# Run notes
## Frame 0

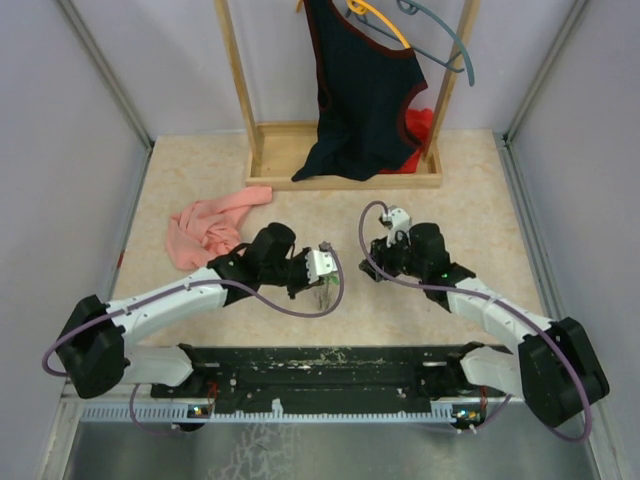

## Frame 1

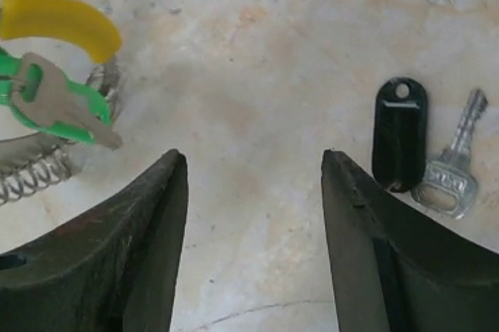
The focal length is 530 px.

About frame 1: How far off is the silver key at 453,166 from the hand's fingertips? 10.4 cm
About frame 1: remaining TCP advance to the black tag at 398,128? 5.0 cm
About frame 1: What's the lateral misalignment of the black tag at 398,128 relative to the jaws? Right 5.7 cm
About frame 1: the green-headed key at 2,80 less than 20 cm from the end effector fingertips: Yes
